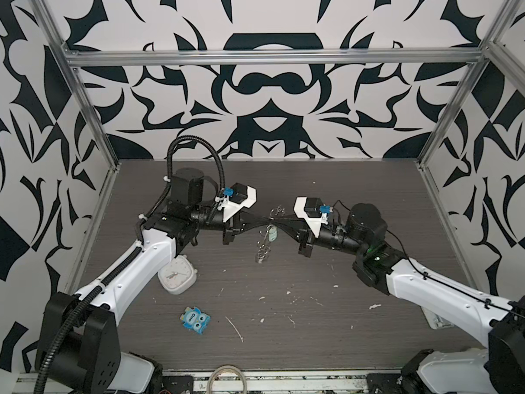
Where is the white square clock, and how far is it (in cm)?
(179, 278), 90.5 cm
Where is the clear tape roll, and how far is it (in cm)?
(210, 382), 74.9 cm
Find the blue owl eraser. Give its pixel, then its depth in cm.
(194, 318), 85.0 cm
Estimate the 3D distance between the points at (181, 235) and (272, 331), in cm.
41.3
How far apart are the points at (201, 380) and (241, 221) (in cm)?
41.2
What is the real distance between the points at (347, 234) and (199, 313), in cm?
45.7
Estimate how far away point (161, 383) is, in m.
0.69
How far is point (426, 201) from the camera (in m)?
1.15
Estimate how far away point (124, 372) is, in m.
0.55
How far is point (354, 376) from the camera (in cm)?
78.9
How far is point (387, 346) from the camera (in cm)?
82.5
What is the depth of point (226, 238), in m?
0.68
